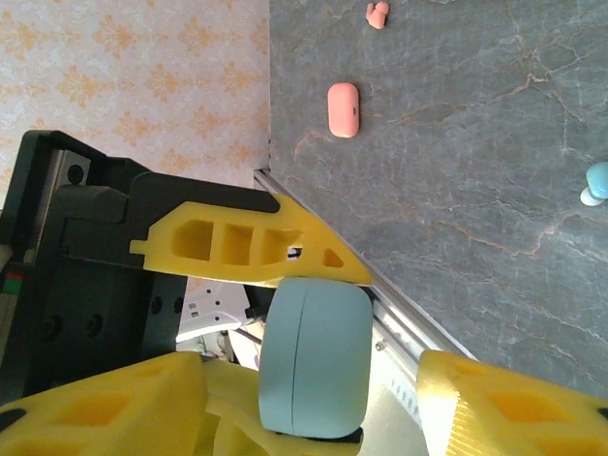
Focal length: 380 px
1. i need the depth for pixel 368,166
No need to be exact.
0.43 m
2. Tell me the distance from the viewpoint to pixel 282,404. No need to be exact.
0.09 m
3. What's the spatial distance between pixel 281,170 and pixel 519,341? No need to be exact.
0.46 m
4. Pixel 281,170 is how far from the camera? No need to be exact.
0.66 m
